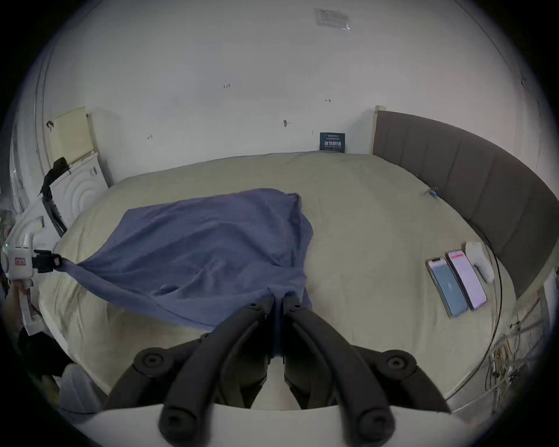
Kindly provide the distance between the spot at pixel (x=173, y=171) and the spot at pixel (x=351, y=216). (Unit: meters) Answer in JSON. Answer: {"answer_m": 0.995}
please estimate depth for the spot at pixel (x=366, y=159)
(Unit: meters) Answer in JSON. Answer: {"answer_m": 0.770}
camera to the spot at pixel (x=210, y=155) distance pls
(Unit: meters) Answer in JSON. Answer: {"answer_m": 0.985}
Of the spot at pixel (x=173, y=171) and the spot at pixel (x=250, y=250), which is a longer way from the camera? Answer in JSON. Answer: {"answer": "spot at pixel (x=173, y=171)"}
Which sits closer to the camera, the spot at pixel (x=385, y=226) or the spot at pixel (x=253, y=173), in this frame? Answer in JSON. Answer: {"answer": "spot at pixel (x=385, y=226)"}
Where along the depth axis is the spot at pixel (x=351, y=216), counting from the camera, in meters? Answer in JSON. Answer: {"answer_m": 0.388}
Please determine how far apart the spot at pixel (x=366, y=159) and the spot at pixel (x=253, y=173) are. (Unit: meters) Answer in JSON. Answer: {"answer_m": 0.600}
